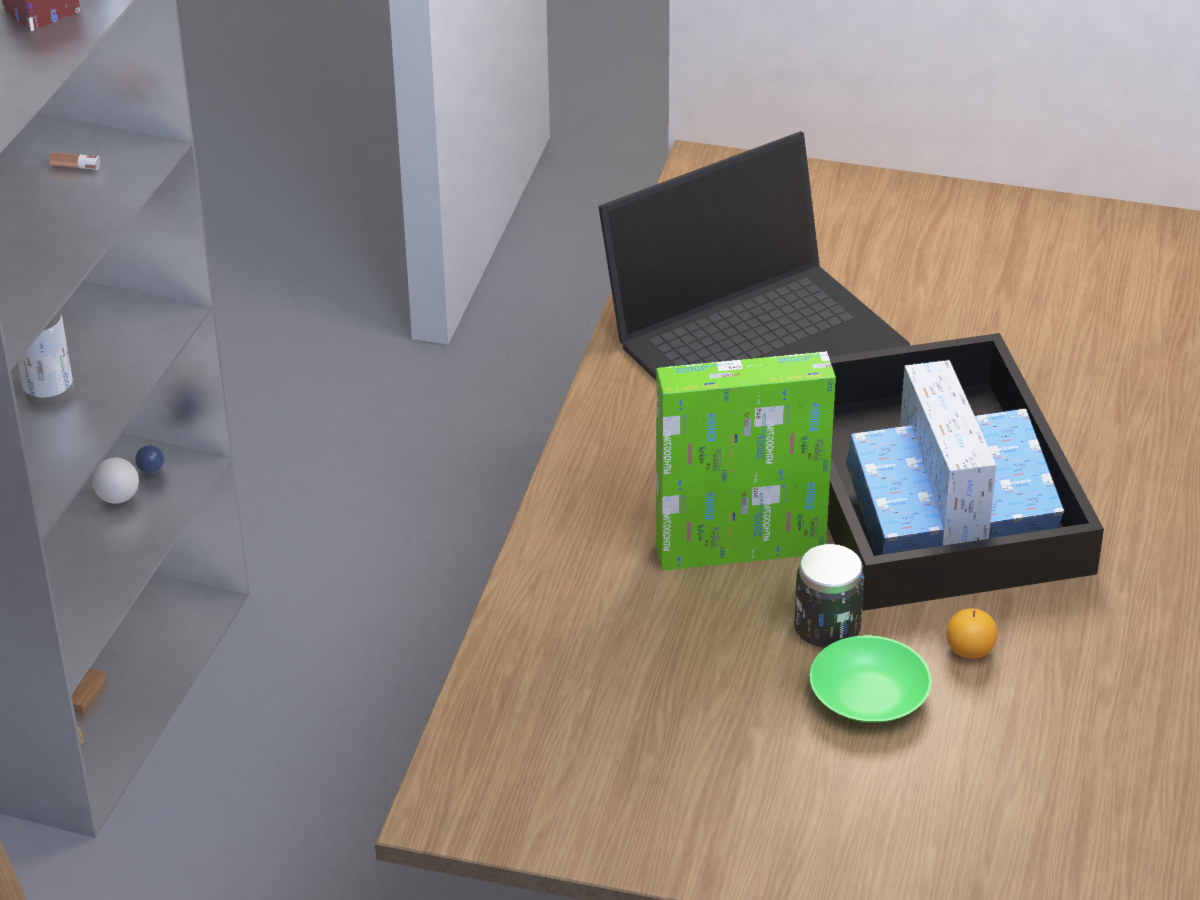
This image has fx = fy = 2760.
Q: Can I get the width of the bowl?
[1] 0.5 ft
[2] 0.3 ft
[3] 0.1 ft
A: [1] 0.5 ft
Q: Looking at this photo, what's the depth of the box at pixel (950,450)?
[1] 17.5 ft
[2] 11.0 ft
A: [2] 11.0 ft
